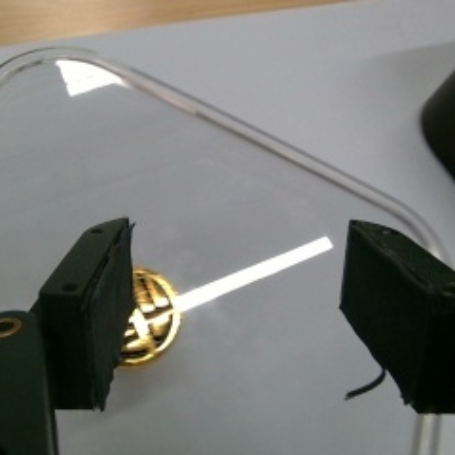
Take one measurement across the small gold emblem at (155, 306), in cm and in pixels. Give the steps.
True span ≈ 3.3 cm
Opposite edges: (147, 360), (160, 276)
Span in the image = √((160 - 147)² + (360 - 276)²) = 85 px
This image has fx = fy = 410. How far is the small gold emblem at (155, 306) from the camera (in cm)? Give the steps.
Distance = focal length × true span / span in the image = 410 × 3.3 / 85 = 15.9 cm
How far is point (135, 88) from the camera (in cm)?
22.7
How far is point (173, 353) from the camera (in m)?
0.165
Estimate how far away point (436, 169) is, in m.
0.242
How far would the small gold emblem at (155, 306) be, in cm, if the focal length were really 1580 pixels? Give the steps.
Distance = focal length × true span / span in the image = 1580 × 3.3 / 85 = 61.3 cm
